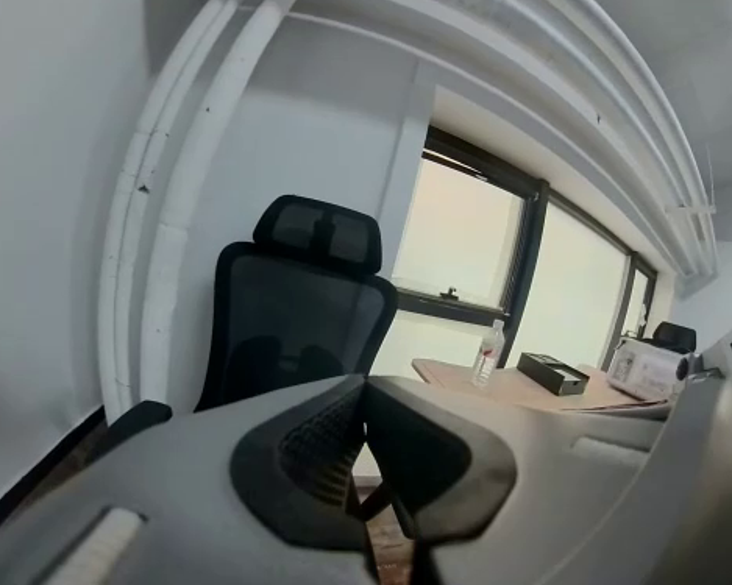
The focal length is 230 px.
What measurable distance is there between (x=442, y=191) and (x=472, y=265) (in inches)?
18.04

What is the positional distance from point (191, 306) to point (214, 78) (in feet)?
2.344

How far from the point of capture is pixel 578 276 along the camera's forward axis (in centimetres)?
151.2

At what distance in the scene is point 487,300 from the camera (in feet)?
4.420

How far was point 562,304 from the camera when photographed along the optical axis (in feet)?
4.944

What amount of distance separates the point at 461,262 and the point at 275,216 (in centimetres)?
102.7

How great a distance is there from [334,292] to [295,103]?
0.672 metres

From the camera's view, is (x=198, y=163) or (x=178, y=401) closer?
(x=198, y=163)

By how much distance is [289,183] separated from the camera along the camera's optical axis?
0.704 metres

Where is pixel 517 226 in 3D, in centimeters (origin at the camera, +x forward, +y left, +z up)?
(129.0, -95.1, 39.1)

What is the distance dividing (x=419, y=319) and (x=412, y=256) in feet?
1.099

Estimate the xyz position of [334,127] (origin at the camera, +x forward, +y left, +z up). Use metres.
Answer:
(0.693, 0.108, 0.571)

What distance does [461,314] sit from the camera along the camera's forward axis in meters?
1.251

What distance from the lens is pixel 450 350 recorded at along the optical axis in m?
1.326

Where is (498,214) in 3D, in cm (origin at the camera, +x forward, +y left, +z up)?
(125.5, -80.0, 45.3)

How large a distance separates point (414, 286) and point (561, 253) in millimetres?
1203

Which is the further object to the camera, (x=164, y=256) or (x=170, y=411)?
(x=164, y=256)

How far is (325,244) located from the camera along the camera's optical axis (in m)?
0.664

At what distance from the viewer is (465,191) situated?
116.9 centimetres

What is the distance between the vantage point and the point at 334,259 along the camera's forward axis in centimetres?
67.4

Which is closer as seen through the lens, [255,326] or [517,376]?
[255,326]

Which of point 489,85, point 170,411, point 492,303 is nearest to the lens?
point 170,411

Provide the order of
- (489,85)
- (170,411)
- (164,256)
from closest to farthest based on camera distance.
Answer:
(170,411) → (164,256) → (489,85)
